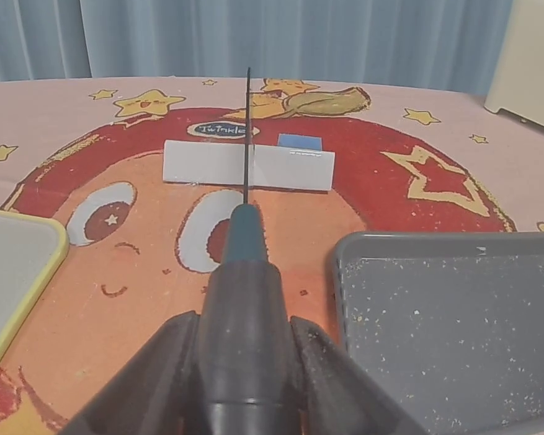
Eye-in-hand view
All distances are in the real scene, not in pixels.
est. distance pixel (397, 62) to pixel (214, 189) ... 84.8 cm.
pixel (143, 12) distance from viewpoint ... 74.1 cm.
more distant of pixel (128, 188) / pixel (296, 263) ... Pixel (128, 188).
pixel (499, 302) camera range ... 14.4 cm.
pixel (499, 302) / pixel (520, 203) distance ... 11.2 cm.
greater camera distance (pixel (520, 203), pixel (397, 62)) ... Pixel (397, 62).
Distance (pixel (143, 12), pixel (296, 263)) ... 90.3 cm.
